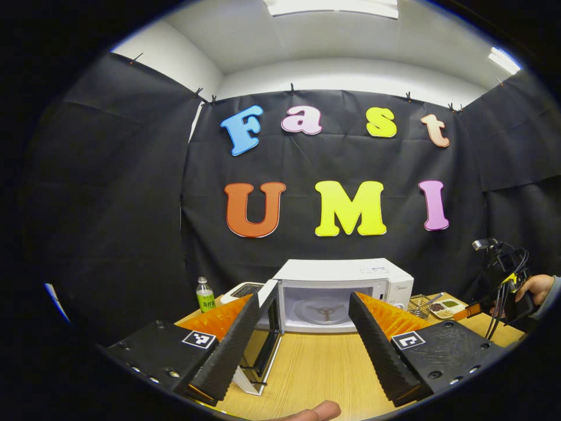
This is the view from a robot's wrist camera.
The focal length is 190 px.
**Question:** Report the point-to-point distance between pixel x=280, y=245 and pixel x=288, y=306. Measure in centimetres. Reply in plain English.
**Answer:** A straight line from pixel x=280, y=245 to pixel x=288, y=306 would be 33.6 centimeters long.

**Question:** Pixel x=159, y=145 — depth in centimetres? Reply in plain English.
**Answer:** The camera is separated from pixel x=159, y=145 by 76.7 centimeters.

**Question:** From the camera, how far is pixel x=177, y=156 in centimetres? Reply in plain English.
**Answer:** The distance between the lens and pixel x=177, y=156 is 88.2 centimeters.

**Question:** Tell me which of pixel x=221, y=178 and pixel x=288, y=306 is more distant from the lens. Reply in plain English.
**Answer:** Checking pixel x=221, y=178 against pixel x=288, y=306, the farther from the camera turns out to be pixel x=221, y=178.

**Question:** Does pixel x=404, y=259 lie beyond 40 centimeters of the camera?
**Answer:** yes

